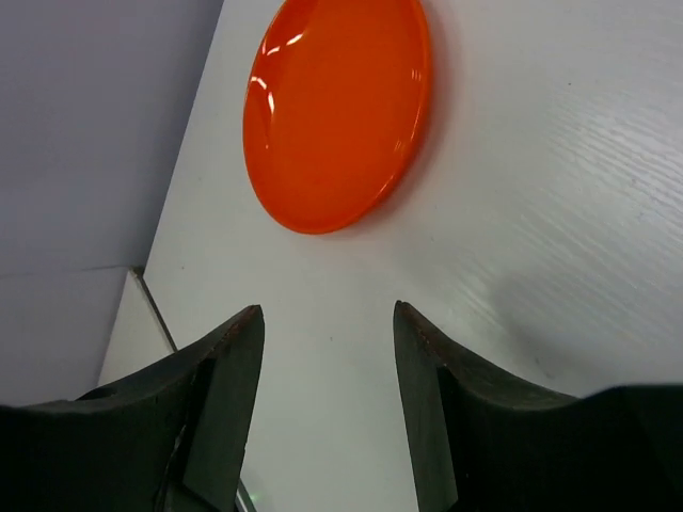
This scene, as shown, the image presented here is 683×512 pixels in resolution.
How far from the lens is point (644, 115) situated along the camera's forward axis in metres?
0.146

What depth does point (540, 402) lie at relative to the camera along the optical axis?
0.207ft

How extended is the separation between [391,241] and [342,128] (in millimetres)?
74

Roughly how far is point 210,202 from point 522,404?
0.342 m

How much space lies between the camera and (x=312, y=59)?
10.20 inches

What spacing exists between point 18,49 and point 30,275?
21.6 cm

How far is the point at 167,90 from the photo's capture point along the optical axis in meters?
0.387

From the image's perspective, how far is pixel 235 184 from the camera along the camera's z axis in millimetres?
336

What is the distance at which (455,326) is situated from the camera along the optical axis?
19.7cm

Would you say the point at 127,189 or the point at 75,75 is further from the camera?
the point at 127,189

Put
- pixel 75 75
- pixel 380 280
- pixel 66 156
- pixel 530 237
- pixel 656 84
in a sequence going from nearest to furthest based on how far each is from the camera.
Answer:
pixel 656 84
pixel 530 237
pixel 380 280
pixel 75 75
pixel 66 156

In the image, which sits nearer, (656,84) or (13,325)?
(656,84)

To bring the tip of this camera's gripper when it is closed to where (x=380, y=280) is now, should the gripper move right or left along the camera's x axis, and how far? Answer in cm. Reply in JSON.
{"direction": "right", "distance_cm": 2.5}

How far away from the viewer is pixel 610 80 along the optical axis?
153 mm

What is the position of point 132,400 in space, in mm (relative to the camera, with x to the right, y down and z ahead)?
(-34, 23, 68)

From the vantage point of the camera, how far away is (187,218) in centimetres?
39.6

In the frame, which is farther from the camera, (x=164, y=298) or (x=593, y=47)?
(x=164, y=298)

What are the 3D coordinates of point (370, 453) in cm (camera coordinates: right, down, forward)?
(1.5, 10.8, 23.2)

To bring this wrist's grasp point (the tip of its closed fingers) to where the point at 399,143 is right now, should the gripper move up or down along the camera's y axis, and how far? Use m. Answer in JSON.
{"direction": "up", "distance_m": 0.076}

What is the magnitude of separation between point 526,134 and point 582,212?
4.0 cm

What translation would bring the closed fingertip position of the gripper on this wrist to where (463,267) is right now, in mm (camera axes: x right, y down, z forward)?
(61, -16, 45)

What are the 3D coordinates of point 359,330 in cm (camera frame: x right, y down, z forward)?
(0.9, 4.0, 24.0)

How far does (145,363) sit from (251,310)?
14.72 inches

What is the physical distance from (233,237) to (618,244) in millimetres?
264

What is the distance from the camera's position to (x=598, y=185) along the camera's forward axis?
0.511 ft

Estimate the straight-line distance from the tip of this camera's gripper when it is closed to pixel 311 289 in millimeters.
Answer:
122

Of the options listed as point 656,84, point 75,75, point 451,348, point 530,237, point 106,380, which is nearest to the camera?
point 451,348
